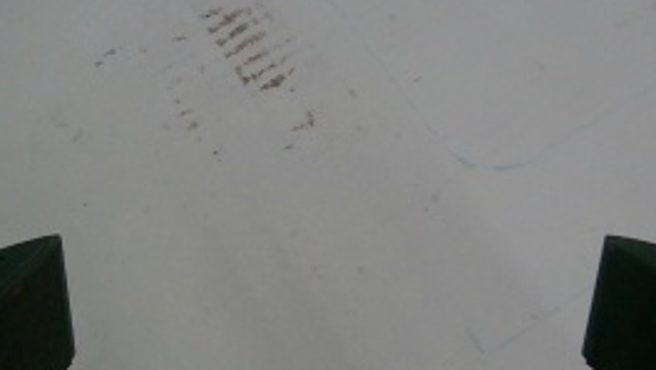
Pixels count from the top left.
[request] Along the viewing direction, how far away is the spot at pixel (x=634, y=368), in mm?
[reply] 88 millimetres
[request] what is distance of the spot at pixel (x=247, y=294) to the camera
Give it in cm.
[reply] 27.3 centimetres
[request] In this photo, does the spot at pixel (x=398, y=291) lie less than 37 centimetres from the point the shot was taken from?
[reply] Yes
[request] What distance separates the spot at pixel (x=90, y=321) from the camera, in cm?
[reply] 26.2 centimetres
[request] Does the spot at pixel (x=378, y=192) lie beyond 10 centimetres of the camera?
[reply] Yes
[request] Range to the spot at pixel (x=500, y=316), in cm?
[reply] 27.6 centimetres
